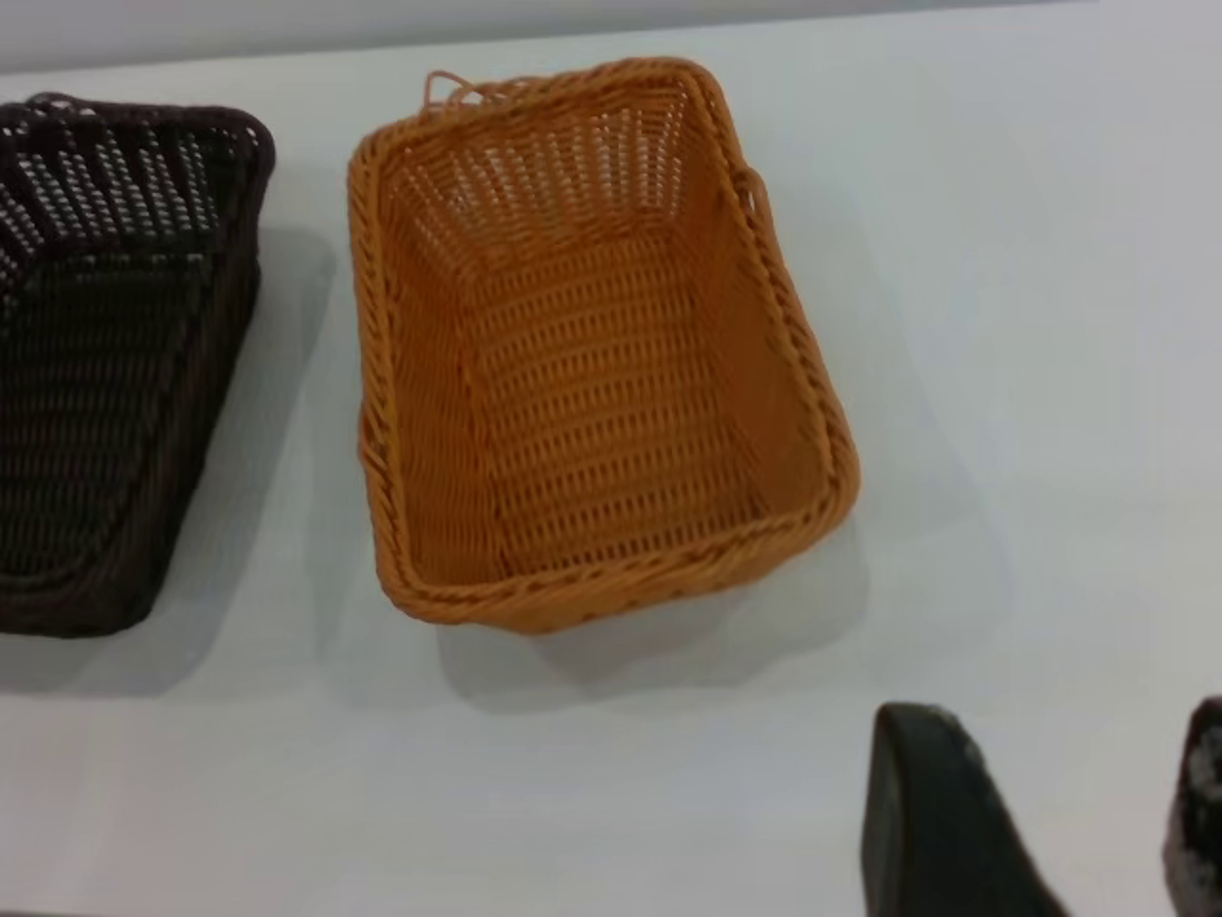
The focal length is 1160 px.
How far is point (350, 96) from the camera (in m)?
0.733
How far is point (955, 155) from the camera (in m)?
0.636
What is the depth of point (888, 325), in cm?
58.4
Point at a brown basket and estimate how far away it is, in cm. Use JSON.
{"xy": [592, 344], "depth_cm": 59.4}
